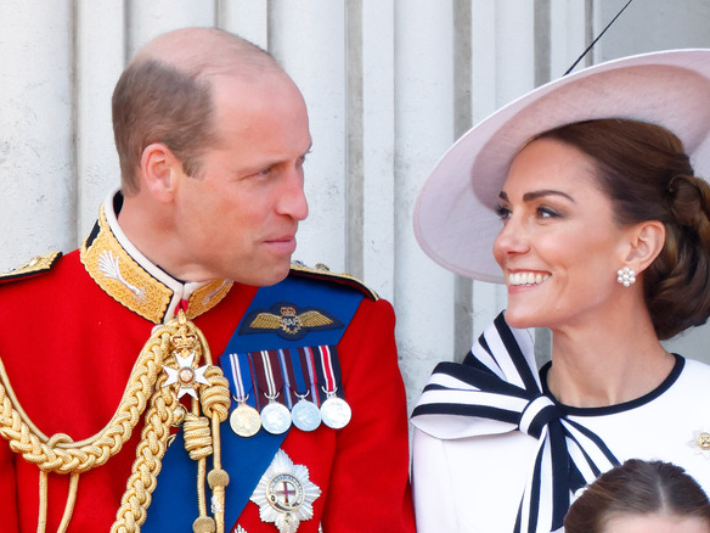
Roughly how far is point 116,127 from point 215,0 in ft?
5.68

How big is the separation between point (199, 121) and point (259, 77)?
0.16 m

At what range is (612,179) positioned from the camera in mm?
5483

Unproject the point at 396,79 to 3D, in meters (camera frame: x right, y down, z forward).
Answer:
(0.12, -0.54, 7.62)

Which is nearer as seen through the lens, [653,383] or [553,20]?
[653,383]

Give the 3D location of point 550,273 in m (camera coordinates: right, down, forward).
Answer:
(0.40, 0.01, 5.46)

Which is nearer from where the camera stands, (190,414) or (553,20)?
(190,414)

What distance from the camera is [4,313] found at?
5.10 metres

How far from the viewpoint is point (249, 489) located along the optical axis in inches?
203

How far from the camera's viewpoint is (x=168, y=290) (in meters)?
5.20

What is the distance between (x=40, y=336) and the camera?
5.13m

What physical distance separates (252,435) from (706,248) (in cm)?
117

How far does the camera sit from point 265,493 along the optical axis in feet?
17.0

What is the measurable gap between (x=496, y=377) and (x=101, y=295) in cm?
96

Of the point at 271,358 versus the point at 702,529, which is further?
the point at 271,358

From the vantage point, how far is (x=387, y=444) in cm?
542

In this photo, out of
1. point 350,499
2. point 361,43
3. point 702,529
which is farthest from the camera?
point 361,43

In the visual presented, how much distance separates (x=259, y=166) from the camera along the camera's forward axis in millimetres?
5071

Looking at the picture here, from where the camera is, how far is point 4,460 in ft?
16.0

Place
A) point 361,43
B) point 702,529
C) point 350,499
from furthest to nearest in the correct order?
point 361,43, point 350,499, point 702,529

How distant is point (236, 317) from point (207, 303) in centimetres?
12

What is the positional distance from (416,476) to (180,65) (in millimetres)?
1138

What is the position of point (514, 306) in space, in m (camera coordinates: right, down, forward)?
(0.33, 0.08, 5.50)
